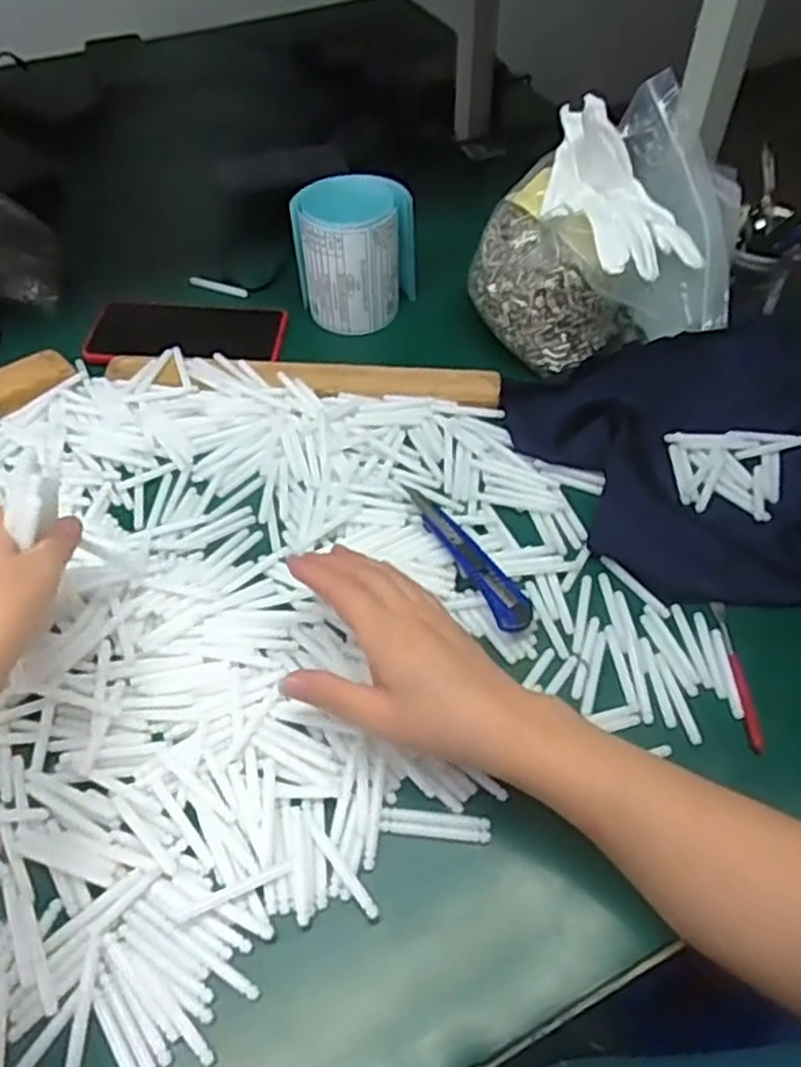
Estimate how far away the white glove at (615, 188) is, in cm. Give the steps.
Edges: (588, 94), (700, 268)
Physical size parallel to the image plane: about 15.5 cm
Size in pixels = sqrt((700 - 588)^2 + (268 - 94)^2) = 207 px
Focal length: about 780 px
Depth = focal length * physical size / size in pixels = 780 * 15.5 / 207 = 58.4 cm
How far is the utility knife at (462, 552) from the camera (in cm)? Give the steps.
Edges: (409, 488), (516, 634)
Physical size parallel to the image plane: about 12.1 cm
Size in pixels = sqrt((516 - 409)^2 + (634 - 488)^2) = 181 px
Depth = focal length * physical size / size in pixels = 780 * 12.1 / 181 = 52.1 cm
